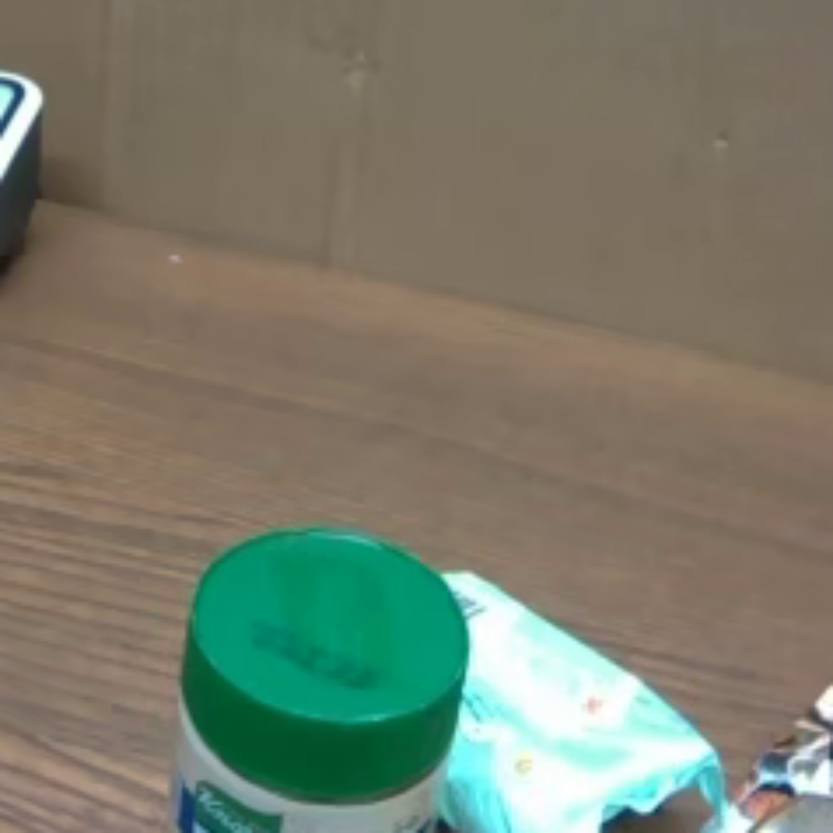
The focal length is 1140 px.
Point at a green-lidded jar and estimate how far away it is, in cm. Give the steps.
Position in the image: (327, 642)
Opposite edges: (182, 721), (451, 741)
Span in pixels = sqrt((451 - 182)^2 + (741 - 721)^2) = 270 px
True span: about 5.9 cm
Distance from the camera = focal length * true span / span in pixels = 1140 * 5.9 / 270 = 24.9 cm
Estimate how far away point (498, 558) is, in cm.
42.5
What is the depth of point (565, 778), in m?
0.284
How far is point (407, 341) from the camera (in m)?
0.581
